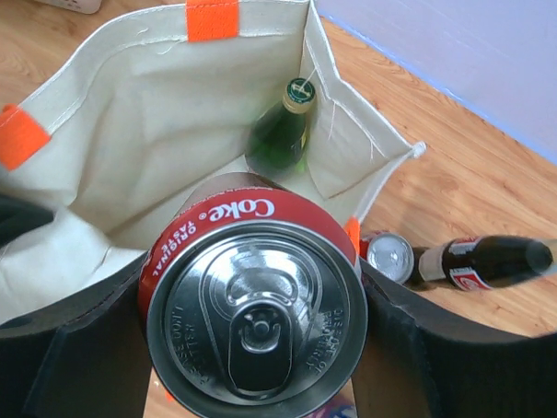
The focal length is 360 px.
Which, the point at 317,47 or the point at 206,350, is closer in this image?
the point at 206,350

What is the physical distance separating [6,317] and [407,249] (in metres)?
0.363

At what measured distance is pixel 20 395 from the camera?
0.059 m

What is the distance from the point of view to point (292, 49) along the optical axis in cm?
29.9

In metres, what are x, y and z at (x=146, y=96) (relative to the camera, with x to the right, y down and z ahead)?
(-0.118, -0.101, 0.318)

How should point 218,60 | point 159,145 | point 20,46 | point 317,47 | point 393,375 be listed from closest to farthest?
point 393,375
point 317,47
point 218,60
point 159,145
point 20,46

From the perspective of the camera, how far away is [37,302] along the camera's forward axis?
27.4 cm

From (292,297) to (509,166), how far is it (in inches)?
24.35

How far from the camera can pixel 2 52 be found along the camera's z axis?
44.0cm

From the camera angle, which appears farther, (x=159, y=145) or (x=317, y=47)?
(x=159, y=145)

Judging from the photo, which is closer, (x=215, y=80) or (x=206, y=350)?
(x=206, y=350)

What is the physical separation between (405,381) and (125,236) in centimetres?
39.8

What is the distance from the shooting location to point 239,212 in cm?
9.3

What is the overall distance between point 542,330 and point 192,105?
0.576m

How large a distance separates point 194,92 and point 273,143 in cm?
9.3

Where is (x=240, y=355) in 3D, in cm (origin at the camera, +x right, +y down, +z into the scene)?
(-0.9, 3.6, 8.8)

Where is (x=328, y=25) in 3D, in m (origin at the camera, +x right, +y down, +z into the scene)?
(0.078, -0.288, 0.562)

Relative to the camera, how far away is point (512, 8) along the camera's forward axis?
437 millimetres

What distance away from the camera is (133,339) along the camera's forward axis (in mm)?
105

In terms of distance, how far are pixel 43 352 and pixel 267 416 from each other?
5.8 cm

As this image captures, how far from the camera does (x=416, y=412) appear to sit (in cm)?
7.4

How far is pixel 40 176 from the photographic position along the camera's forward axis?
0.883 feet

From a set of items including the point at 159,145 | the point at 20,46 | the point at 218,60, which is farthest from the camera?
the point at 20,46
